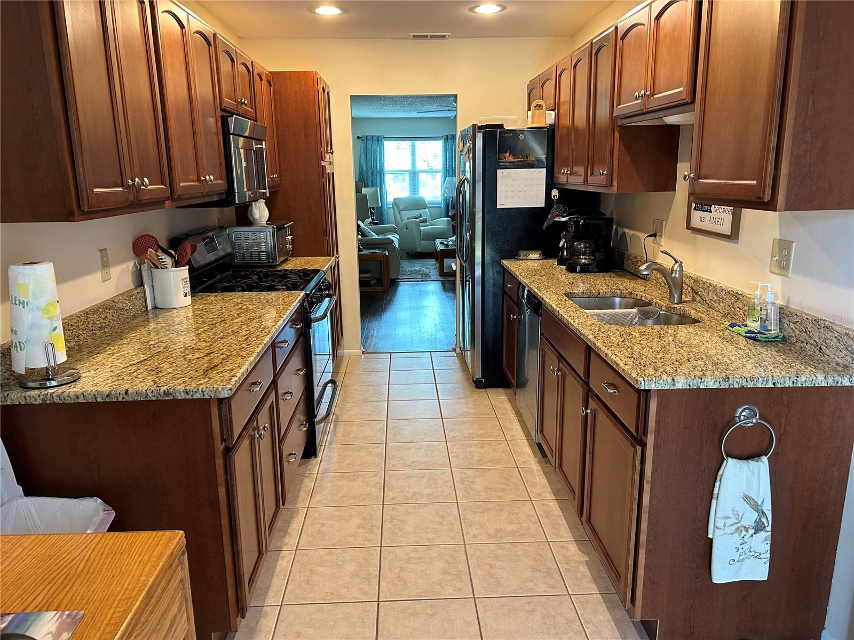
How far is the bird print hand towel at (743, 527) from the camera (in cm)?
174.9
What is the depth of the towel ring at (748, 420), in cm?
172.4
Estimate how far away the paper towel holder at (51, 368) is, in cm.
171.8
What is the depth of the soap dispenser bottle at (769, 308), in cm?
205.7
